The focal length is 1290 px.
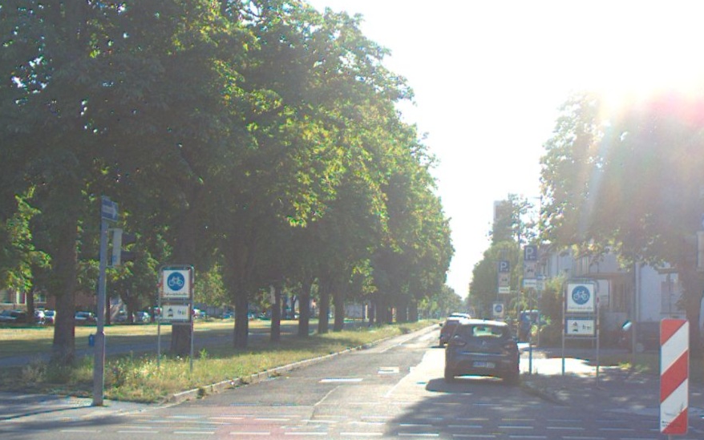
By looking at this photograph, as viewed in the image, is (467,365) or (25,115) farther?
(467,365)

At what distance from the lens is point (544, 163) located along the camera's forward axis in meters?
42.5

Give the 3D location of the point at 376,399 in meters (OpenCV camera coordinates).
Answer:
(0.44, 3.12, 23.46)

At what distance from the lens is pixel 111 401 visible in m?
22.2

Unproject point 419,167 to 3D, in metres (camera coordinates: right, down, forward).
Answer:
(3.80, -2.79, 73.00)

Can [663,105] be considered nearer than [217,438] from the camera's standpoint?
No

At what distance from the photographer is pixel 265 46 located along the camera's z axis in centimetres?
3492

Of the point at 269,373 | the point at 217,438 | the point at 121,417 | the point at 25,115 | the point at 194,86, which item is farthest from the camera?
the point at 269,373

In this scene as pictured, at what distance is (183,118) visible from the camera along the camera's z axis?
2549 centimetres

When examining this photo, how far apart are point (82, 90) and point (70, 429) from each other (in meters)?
10.5

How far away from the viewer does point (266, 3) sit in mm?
36113

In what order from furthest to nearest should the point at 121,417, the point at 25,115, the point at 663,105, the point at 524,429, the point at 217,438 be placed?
the point at 663,105 > the point at 25,115 > the point at 121,417 > the point at 524,429 > the point at 217,438

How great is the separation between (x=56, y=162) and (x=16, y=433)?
899cm

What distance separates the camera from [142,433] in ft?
53.6

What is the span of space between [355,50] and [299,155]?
5731mm

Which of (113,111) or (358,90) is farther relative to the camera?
(358,90)

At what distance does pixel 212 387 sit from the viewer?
26479 millimetres

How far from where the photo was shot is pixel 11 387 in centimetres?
2373

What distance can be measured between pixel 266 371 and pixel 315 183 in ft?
54.3

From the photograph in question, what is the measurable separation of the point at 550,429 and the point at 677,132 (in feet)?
52.6

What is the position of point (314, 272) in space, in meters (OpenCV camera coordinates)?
(-1.86, 2.50, 65.11)

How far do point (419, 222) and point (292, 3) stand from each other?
35.0 meters

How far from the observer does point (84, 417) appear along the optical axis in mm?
19074
